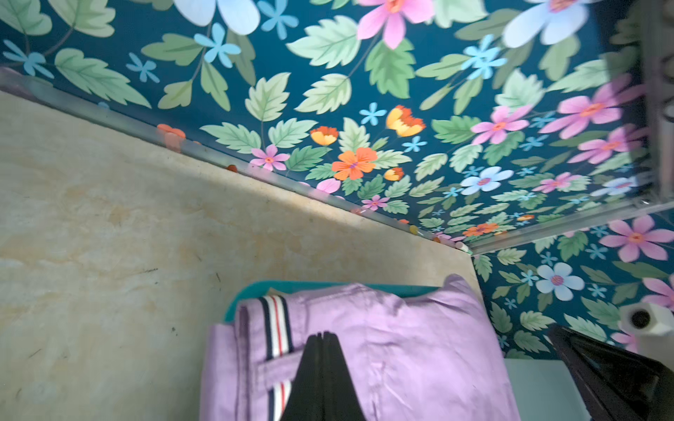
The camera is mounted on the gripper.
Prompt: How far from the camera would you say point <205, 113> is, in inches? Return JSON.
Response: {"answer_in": 11.3}

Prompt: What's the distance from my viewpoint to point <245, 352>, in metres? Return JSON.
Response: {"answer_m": 0.137}

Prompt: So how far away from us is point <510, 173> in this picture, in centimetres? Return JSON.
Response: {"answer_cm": 44.0}

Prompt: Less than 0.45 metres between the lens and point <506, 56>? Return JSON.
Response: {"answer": true}

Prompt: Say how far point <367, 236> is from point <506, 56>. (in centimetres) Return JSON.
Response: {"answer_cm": 31.3}

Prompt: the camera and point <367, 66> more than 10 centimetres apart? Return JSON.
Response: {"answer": true}

